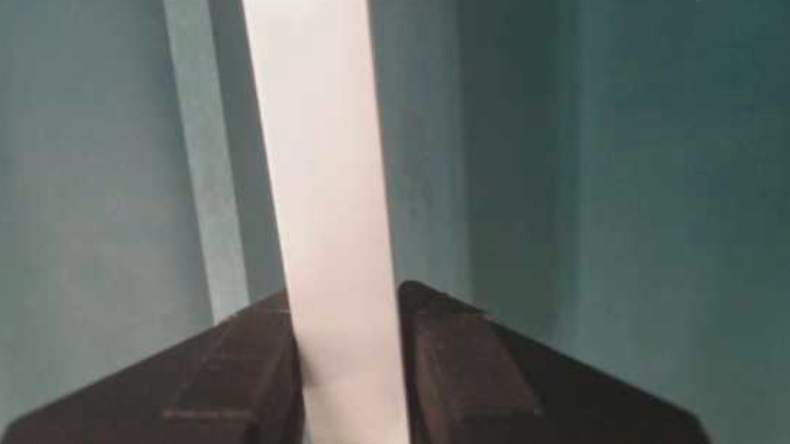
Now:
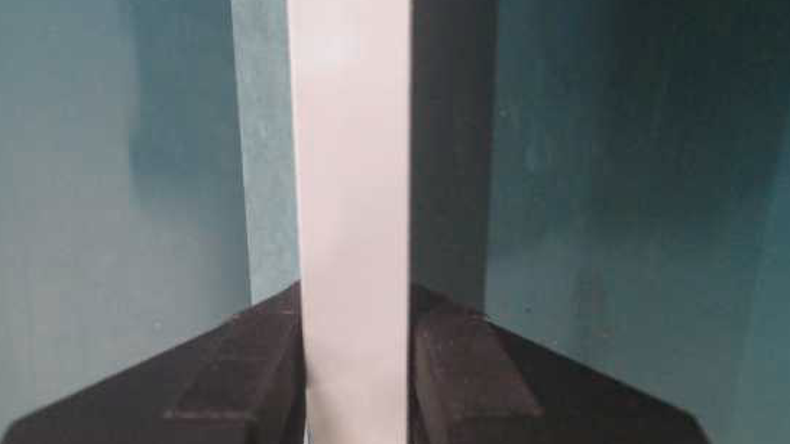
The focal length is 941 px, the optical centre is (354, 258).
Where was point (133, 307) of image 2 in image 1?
[101, 154]
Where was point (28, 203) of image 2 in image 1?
[23, 81]
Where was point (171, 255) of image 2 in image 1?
[125, 114]
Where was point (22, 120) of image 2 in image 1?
[16, 22]
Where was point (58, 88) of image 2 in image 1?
out of view
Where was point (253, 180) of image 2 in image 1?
[177, 56]
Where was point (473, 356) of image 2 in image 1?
on the gripper
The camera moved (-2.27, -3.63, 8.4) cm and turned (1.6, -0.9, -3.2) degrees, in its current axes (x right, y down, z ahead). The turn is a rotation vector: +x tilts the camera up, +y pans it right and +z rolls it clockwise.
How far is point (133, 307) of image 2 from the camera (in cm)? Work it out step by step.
Same point in image 1: (101, 154)
Lens distortion: small
Without the rotation = (101, 154) rotated by (-1.6, 0.9, 3.2) degrees = (123, 167)
Parallax in y = 167 - 307 = -140 px
Pixels from centre = 167 - 258 = -91 px
Depth = (focal length * move down - pixels from centre * move ahead) / parallax = (941 * (-3.63) - (-91) * 8.4) / (-140) = (-3415.83 - (-764.4)) / (-140) = -2651.43 / (-140) = 18.9 cm
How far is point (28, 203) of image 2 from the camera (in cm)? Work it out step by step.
Same point in image 1: (23, 81)
Lens distortion: small
Without the rotation = (23, 81) rotated by (-1.6, 0.9, 3.2) degrees = (51, 91)
Parallax in y = 91 - 203 = -112 px
Pixels from centre = 91 - 258 = -167 px
Depth = (focal length * move down - pixels from centre * move ahead) / parallax = (941 * (-3.63) - (-167) * 8.4) / (-112) = (-3415.83 - (-1402.8)) / (-112) = -2013.03 / (-112) = 18.0 cm
